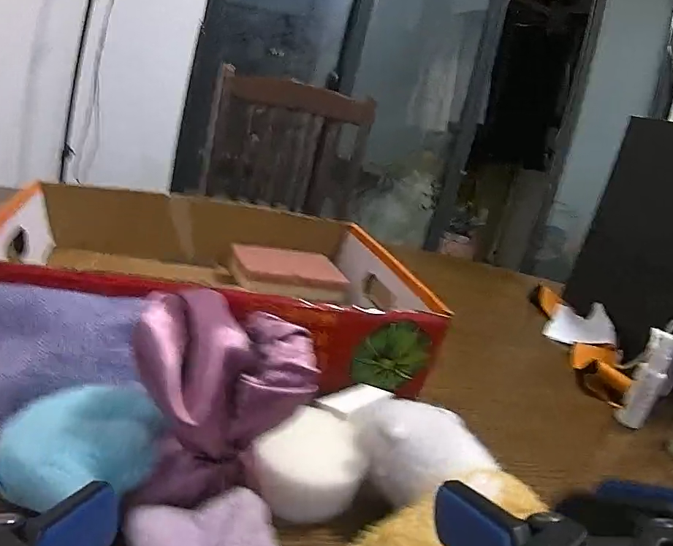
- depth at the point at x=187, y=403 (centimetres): 19.6
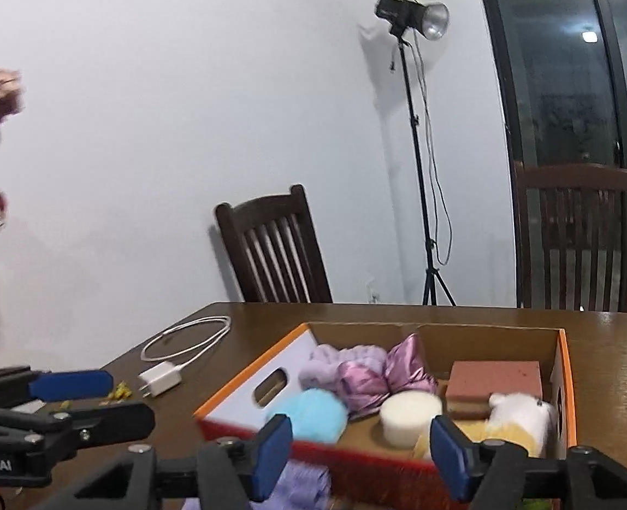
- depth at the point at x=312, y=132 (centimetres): 146.0
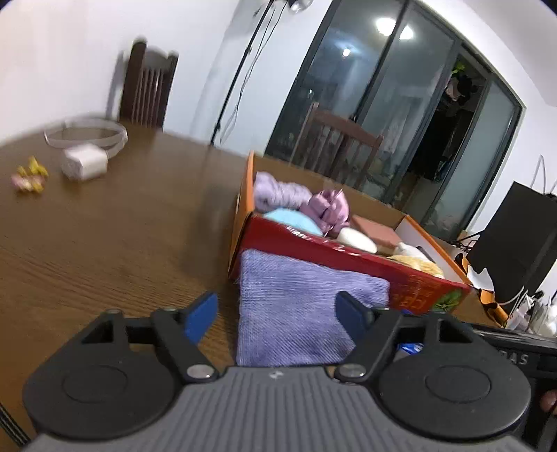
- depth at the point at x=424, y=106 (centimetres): 183.3
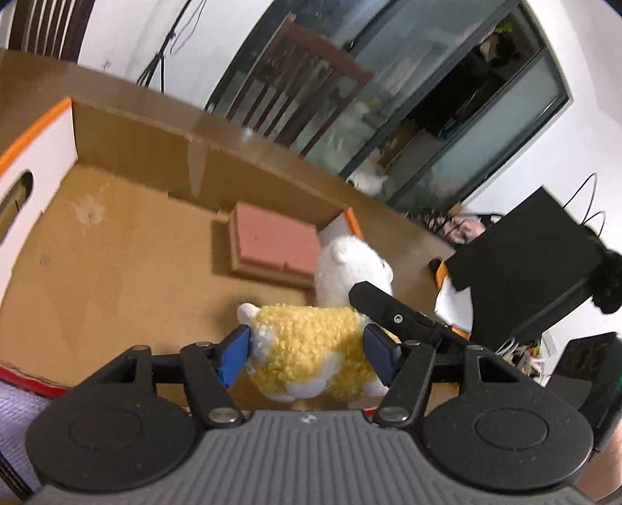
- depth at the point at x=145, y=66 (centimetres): 123.3
